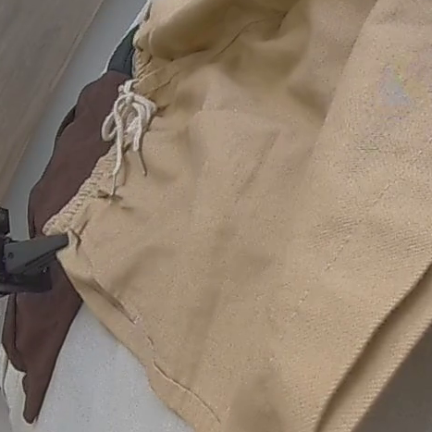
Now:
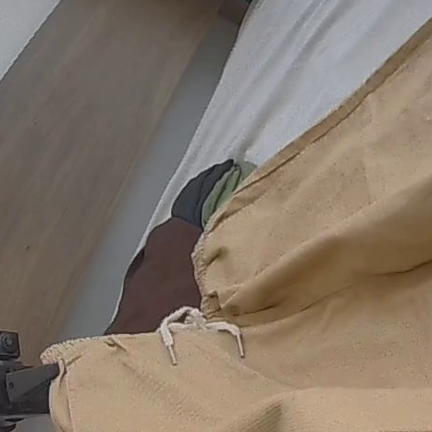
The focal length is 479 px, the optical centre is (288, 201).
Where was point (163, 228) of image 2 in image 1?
[96, 83]
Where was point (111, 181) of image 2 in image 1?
[58, 52]
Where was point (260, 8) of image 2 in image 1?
out of view
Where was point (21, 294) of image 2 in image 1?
out of view
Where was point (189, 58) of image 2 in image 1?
out of view
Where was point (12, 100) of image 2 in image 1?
out of view
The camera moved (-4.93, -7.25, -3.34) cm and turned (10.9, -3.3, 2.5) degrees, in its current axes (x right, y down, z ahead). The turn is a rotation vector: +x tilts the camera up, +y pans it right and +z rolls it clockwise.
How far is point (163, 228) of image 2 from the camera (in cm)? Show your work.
Match in image 1: (96, 83)
Lens distortion: too large to triangulate
Depth ≈ 69.9 cm
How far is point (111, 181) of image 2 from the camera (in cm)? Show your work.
Match in image 1: (58, 52)
Lens distortion: too large to triangulate
Depth ≈ 109.7 cm
